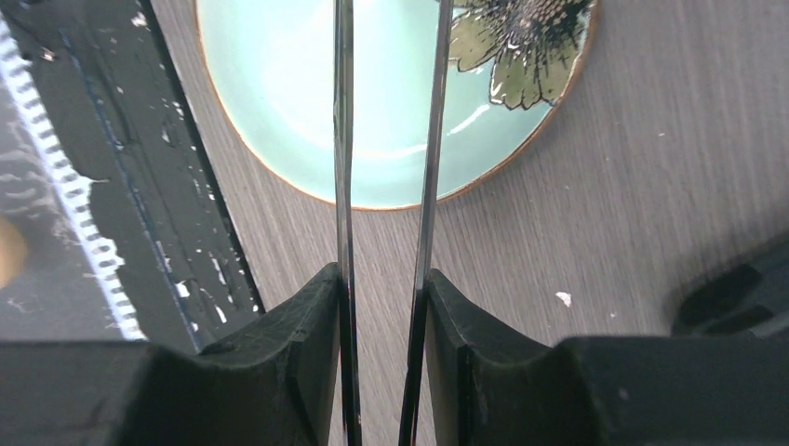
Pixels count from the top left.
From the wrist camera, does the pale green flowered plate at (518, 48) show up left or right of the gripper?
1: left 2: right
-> 2
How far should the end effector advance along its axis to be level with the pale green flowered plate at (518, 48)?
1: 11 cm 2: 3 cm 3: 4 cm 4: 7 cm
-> 1
